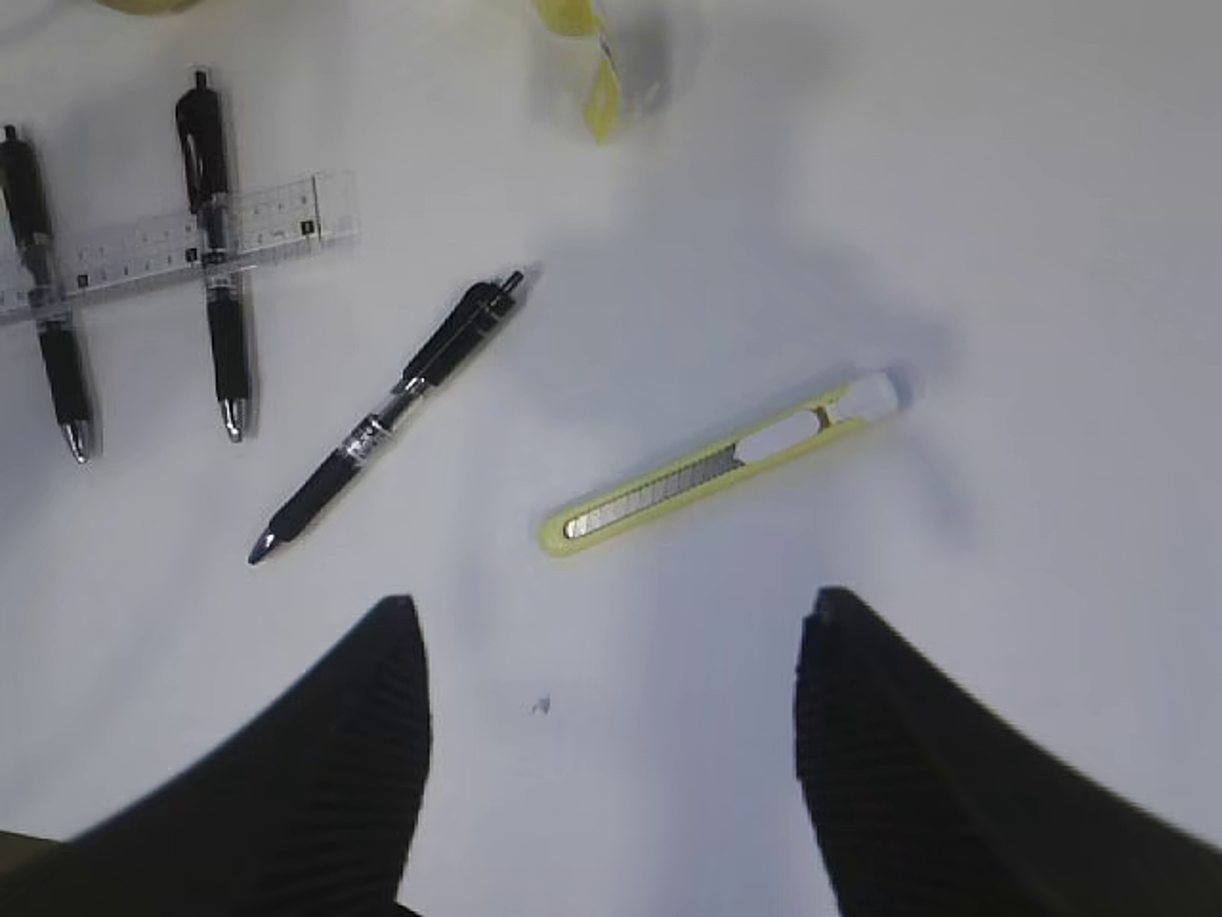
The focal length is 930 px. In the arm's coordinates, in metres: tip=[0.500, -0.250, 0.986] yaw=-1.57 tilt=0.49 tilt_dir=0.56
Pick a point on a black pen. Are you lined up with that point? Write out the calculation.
Black pen: at (197, 113)
Spot straight below the gripper: (756, 489)
Gap right in the image ≈ -0.217 m
Gap up in the image ≈ 0.142 m
Image right, in the arm's axes = (cos(yaw), sin(yaw)) = (cos(-1.57), sin(-1.57)) = (0.001, -1.000)
Image up, in the arm's axes = (-sin(yaw), cos(yaw)) = (1.000, 0.001)
Move = gap right × image right + gap up × image up = -0.217 × (0.001, -1.000) + 0.142 × (1.000, 0.001) = (0.142, 0.217) m
New position = tip + move = (0.500, -0.250) + (0.142, 0.217) = (0.642, -0.033) m
Length of the move = √(0.142² + 0.217²) = 0.259 m
Lined up (within 0.02 m)? 0.259 ≥ 0.02, so no
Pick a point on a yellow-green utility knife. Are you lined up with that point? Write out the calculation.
Yellow-green utility knife: at (837, 411)
Spot straight below the gripper: (756, 489)
Gap right in the image ≈ 0.026 m
Gap up in the image ≈ 0.026 m
Image right, in the arm's axes = (cos(yaw), sin(yaw)) = (cos(-1.57), sin(-1.57)) = (0.001, -1.000)
Image up, in the arm's axes = (-sin(yaw), cos(yaw)) = (1.000, 0.001)
Move = gap right × image right + gap up × image up = 0.026 × (0.001, -1.000) + 0.026 × (1.000, 0.001) = (0.026, -0.026) m
New position = tip + move = (0.500, -0.250) + (0.026, -0.026) = (0.526, -0.276) m
Length of the move = √(0.026² + (-0.026)²) = 0.037 m
Lined up (within 0.02 m)? 0.037 ≥ 0.02, so no
